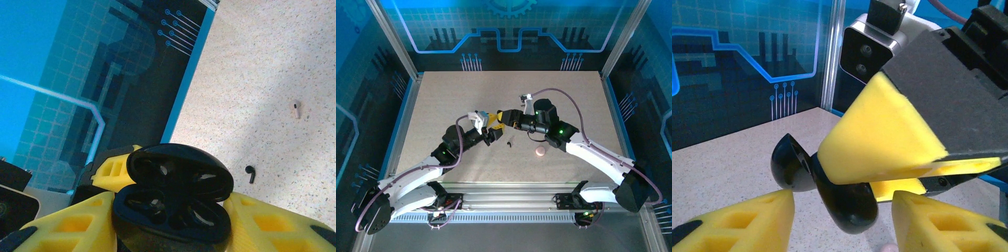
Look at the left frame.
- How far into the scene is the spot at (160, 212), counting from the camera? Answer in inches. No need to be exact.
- roughly 3 in
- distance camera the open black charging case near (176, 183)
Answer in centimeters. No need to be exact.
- roughly 8 cm
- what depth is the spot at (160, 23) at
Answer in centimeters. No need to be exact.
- roughly 69 cm
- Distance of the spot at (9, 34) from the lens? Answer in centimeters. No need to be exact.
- roughly 52 cm
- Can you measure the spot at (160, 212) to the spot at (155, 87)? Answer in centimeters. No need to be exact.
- roughly 66 cm
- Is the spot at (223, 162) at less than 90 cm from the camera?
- yep
